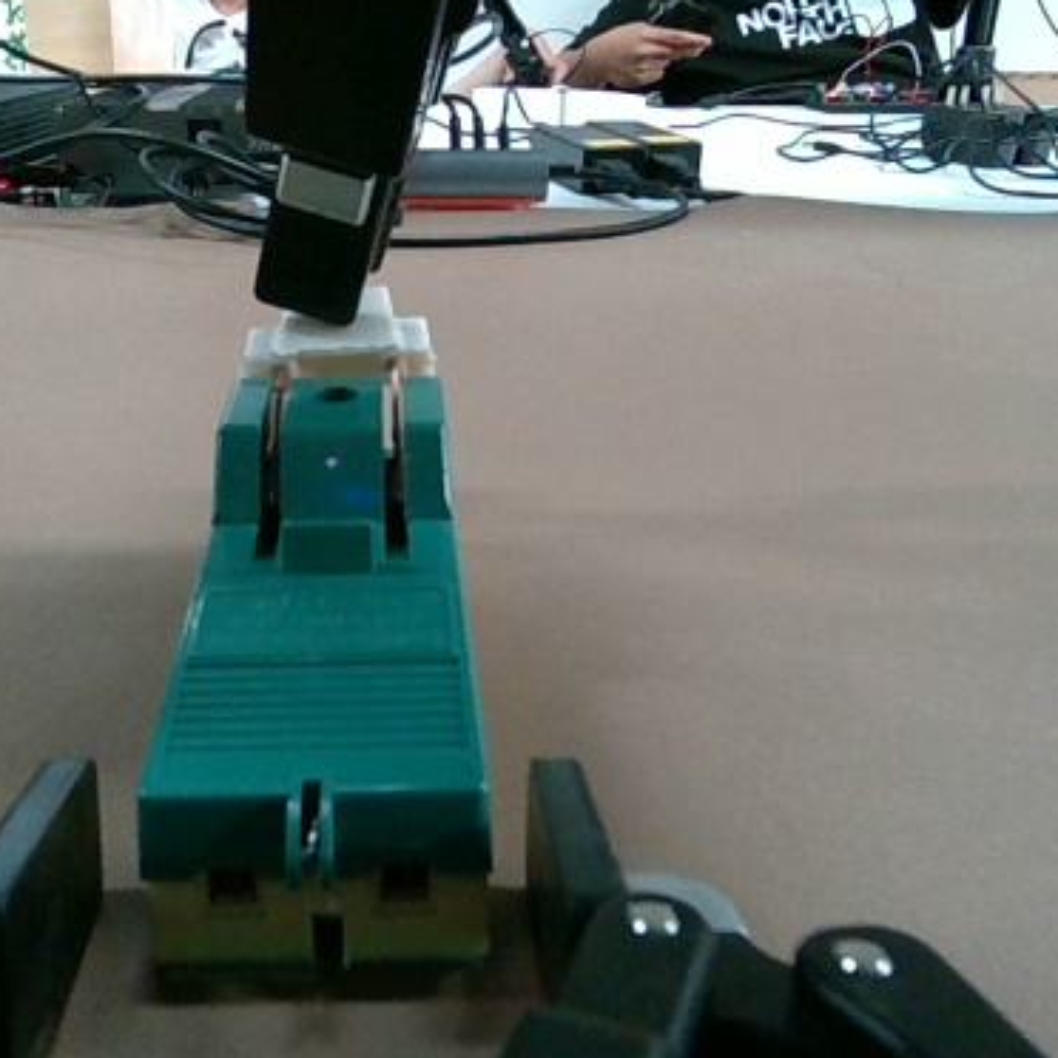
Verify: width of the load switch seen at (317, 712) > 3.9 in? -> No
